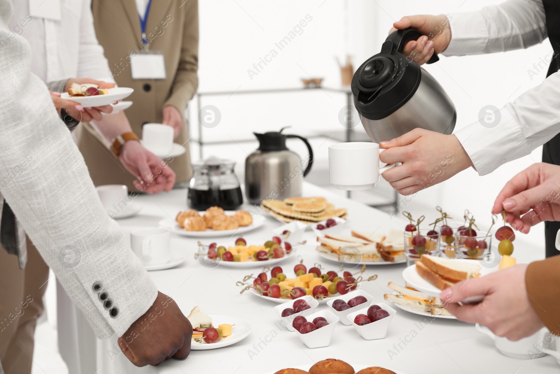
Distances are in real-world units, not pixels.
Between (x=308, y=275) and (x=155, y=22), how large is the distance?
171cm

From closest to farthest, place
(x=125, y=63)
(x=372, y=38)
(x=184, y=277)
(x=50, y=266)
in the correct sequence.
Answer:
(x=50, y=266) → (x=184, y=277) → (x=125, y=63) → (x=372, y=38)

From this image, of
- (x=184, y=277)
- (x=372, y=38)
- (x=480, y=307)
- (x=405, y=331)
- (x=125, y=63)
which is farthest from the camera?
(x=372, y=38)

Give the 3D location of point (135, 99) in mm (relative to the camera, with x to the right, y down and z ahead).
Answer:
(-683, -413, 2400)

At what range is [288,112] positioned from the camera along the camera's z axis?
5492 millimetres

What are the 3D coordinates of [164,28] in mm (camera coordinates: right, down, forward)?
(-558, -765, 2443)

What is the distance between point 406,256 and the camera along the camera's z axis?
3.96 feet

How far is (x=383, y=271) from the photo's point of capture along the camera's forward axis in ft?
4.29

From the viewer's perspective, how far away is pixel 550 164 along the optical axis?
35.4 inches

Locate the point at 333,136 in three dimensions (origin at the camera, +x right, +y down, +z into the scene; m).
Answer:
(0.49, -0.46, 4.64)

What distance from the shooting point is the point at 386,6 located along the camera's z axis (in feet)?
15.6

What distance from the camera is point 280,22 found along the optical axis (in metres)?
5.22

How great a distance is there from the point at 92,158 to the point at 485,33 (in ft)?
5.53

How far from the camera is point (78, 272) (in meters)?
0.79

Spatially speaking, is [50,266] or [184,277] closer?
[50,266]

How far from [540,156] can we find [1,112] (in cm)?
329

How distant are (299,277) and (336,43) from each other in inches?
188

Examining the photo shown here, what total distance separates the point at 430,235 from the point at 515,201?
0.36 metres

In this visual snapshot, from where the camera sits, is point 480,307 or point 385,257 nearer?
point 480,307

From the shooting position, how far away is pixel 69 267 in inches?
31.0

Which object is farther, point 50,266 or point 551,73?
point 551,73

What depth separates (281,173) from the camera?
199 cm

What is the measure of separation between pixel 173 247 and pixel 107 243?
0.78 metres
